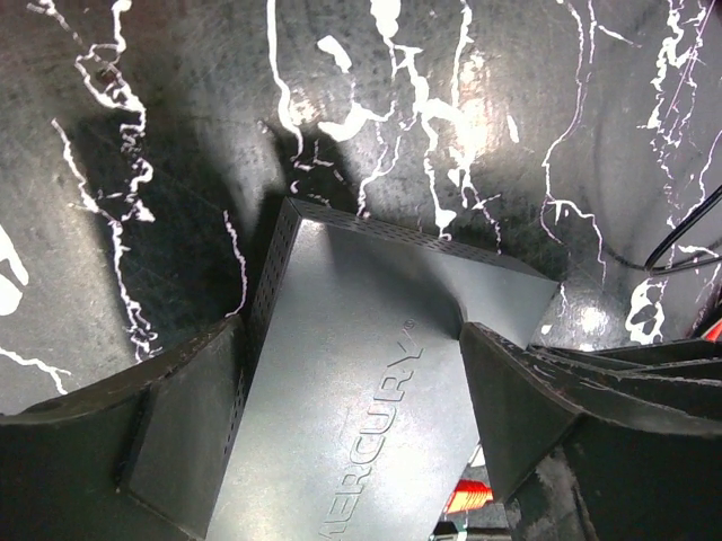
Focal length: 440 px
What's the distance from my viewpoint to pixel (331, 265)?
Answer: 124 millimetres.
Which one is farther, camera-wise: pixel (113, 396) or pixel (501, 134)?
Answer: Pixel (501, 134).
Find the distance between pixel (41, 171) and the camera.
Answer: 116 millimetres.
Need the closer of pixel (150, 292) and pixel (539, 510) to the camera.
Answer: Pixel (539, 510).
